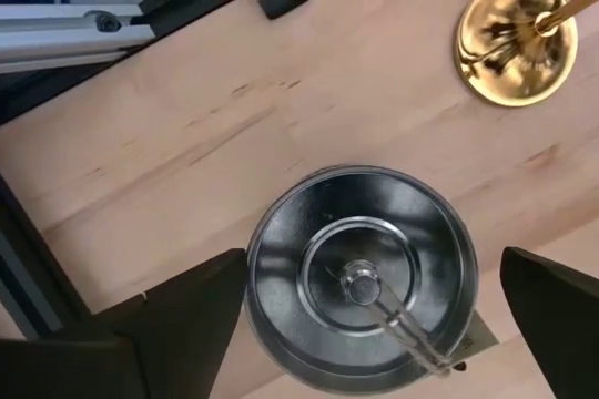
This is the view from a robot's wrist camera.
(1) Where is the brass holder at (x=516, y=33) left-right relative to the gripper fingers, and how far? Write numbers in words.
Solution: Right by three inches
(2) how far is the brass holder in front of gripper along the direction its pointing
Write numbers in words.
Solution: Four inches
